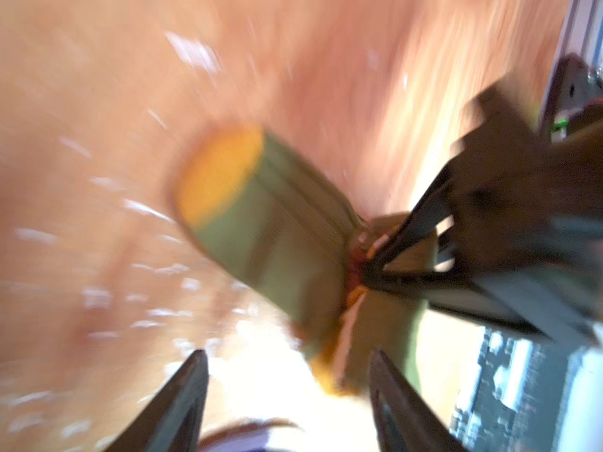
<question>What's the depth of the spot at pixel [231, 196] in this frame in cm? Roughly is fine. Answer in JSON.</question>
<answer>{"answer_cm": 16}</answer>
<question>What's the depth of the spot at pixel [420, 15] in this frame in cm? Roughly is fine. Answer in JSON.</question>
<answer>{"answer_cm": 23}</answer>
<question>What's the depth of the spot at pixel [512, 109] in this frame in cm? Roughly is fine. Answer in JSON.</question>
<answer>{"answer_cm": 9}</answer>
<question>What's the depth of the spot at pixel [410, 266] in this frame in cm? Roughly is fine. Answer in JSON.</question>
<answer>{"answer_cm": 15}</answer>
